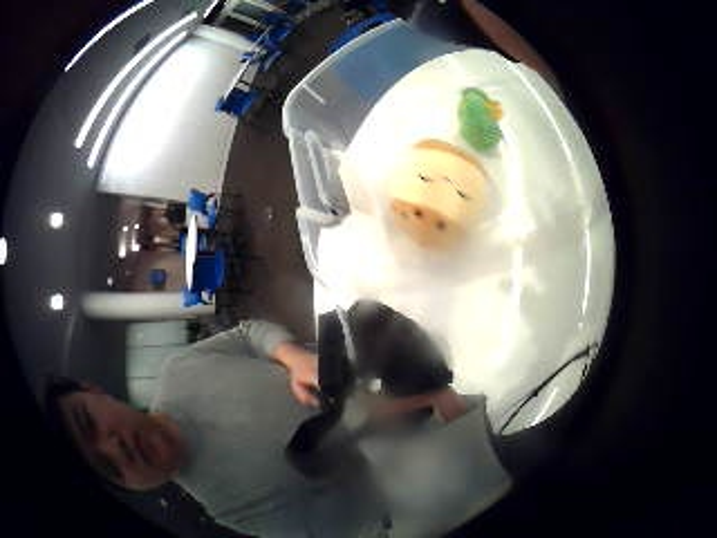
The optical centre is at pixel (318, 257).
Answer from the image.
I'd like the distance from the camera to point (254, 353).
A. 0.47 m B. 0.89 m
A
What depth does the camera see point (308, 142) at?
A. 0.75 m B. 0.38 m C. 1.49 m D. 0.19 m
D
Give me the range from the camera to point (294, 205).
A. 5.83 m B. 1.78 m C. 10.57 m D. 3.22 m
B
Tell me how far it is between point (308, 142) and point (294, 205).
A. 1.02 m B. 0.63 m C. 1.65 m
C
